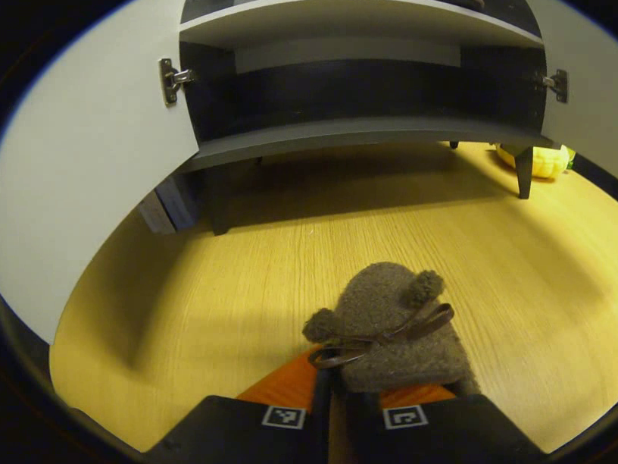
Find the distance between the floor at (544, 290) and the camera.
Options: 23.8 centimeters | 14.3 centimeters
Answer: 14.3 centimeters
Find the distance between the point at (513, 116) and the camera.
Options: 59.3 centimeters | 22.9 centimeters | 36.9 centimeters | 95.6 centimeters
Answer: 22.9 centimeters
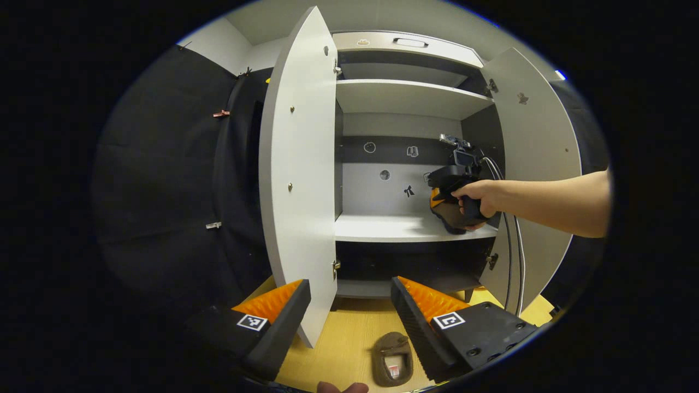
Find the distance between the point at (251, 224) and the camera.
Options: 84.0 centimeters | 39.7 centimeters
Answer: 84.0 centimeters
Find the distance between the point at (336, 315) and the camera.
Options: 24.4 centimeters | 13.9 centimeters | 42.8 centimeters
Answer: 42.8 centimeters
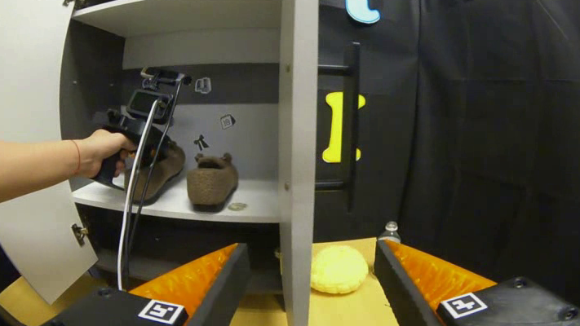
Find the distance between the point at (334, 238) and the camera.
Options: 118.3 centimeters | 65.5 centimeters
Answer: 118.3 centimeters
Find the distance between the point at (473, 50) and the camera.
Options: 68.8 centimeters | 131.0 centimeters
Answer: 68.8 centimeters
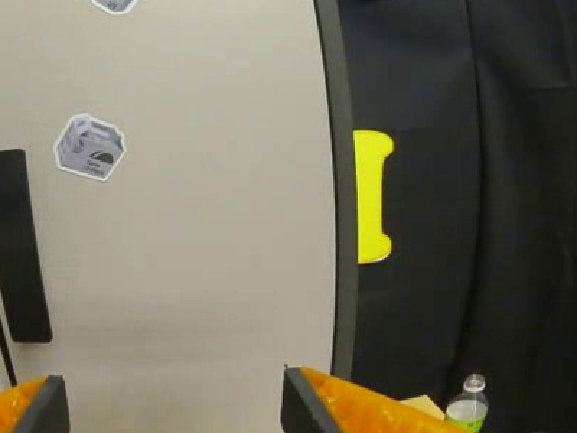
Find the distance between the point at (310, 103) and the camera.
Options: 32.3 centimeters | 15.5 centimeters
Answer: 32.3 centimeters
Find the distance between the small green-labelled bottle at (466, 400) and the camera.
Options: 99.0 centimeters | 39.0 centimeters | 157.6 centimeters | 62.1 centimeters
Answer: 62.1 centimeters
